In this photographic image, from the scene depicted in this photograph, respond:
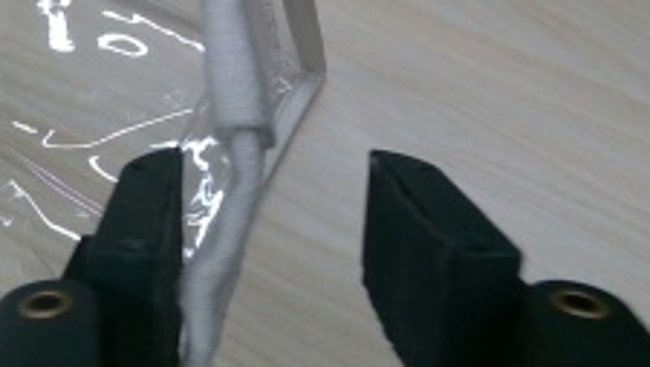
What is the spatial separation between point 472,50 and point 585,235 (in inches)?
3.64

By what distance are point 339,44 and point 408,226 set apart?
215 mm

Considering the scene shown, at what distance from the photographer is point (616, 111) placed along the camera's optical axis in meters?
0.293

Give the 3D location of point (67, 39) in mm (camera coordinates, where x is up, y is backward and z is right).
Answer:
(68, -279, -121)

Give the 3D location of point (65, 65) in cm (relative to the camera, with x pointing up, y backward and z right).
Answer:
(5.5, -27.4, -12.0)

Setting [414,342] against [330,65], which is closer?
[414,342]

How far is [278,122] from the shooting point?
27.3 centimetres

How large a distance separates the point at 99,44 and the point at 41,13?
0.117 feet

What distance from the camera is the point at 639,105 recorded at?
295 millimetres

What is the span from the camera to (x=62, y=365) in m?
0.058

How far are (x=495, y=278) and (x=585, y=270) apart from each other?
20.8 cm

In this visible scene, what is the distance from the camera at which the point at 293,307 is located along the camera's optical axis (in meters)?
0.251

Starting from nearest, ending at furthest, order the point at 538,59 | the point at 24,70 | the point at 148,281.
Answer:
the point at 148,281 → the point at 24,70 → the point at 538,59

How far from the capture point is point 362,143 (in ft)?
0.908

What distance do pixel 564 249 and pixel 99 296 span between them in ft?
0.764

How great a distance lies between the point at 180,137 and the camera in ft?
0.880

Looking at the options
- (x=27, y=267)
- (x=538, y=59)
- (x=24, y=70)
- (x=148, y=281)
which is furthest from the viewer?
(x=538, y=59)

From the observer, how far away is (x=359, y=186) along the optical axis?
0.270 m

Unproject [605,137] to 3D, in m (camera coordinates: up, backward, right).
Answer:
(0.020, -0.289, 0.117)

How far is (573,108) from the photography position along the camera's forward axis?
0.292m

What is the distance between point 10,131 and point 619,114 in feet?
0.876

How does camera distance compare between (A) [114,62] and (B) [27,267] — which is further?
(A) [114,62]

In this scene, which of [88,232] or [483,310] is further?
[88,232]
